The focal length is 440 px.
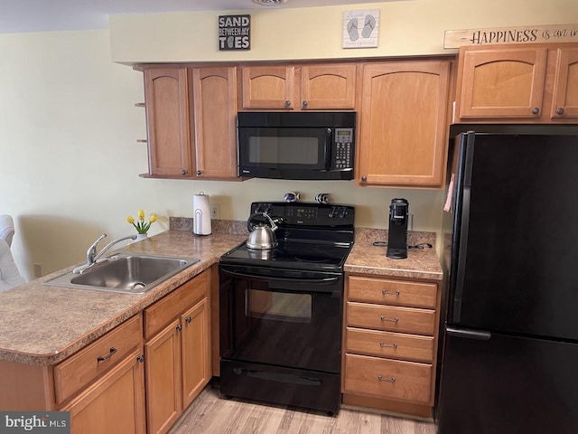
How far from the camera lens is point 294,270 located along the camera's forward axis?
2320mm

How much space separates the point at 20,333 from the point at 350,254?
1647 mm

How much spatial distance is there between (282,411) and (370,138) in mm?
1608

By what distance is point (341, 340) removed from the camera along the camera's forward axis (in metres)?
2.38

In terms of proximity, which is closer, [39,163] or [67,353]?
[67,353]

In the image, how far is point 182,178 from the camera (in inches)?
108

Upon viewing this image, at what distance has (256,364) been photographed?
249 cm

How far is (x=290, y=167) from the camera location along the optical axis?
2523 mm

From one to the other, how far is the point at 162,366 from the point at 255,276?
0.65 metres

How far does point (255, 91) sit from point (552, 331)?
1.93m

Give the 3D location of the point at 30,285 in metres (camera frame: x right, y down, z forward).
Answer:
(-1.12, 0.29, 1.90)

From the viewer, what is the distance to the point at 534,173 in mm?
1883

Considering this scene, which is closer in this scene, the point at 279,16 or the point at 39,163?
the point at 279,16

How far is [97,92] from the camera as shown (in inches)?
122

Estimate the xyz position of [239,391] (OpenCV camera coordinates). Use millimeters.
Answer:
(-283, 1005, 2531)

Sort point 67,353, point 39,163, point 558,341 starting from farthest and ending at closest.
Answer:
point 39,163, point 558,341, point 67,353

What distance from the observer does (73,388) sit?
146cm

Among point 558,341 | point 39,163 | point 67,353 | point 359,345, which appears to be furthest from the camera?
point 39,163

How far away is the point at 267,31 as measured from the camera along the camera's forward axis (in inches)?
96.0

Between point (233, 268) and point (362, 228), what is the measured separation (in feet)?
2.97

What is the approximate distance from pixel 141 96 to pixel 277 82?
109 cm

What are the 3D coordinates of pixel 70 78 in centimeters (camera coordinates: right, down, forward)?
(-155, -99, 313)
